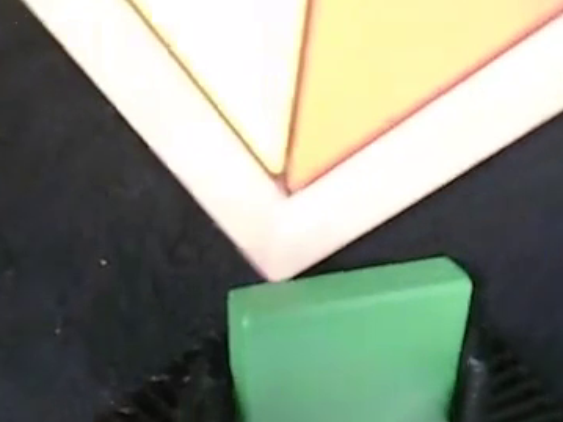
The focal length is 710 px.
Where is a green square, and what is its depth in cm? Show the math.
Position in the image: (344, 358)
Endpoints: (237, 394), (458, 360)
Size in the image = √((458 - 237)² + (394 - 360)²) = 224 px
Real size ≈ 3.6 cm
Depth = focal length · real size / size in the image = 710 · 3.6 / 224 = 11.4 cm
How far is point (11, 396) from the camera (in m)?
0.126
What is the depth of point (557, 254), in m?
0.108
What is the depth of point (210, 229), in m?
0.109
